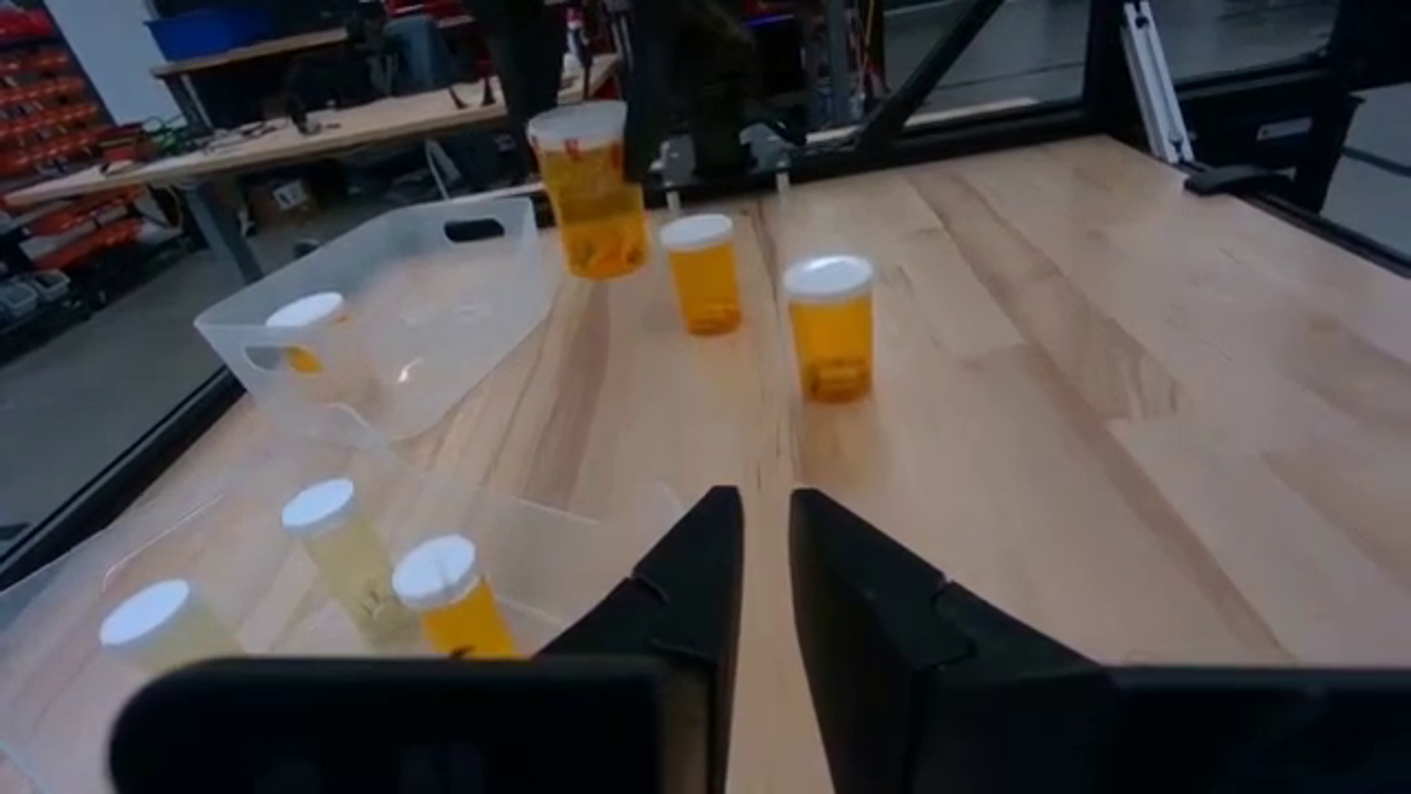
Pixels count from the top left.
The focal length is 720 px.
The distance from the camera to the white cap at x=433, y=576 is 22.0 cm.
In reality, the white cap at x=433, y=576 is 2.6 cm wide.
